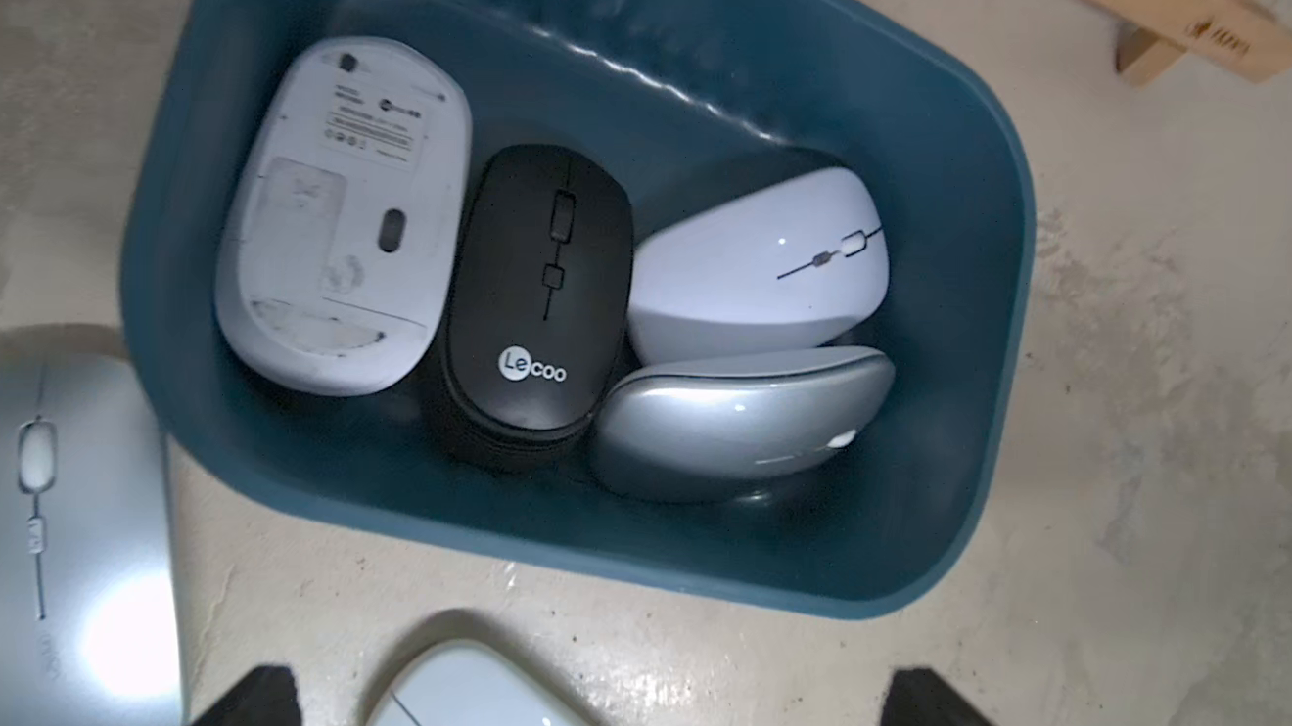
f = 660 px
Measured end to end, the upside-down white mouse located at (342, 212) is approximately 9 centimeters.
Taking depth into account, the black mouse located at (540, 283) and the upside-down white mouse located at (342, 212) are 6 centimeters apart.
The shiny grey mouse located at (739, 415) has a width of 4 centimeters.
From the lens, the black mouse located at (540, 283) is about 20 centimeters away.
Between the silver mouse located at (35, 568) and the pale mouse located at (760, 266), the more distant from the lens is the pale mouse.
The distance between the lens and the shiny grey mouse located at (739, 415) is 21 centimeters.
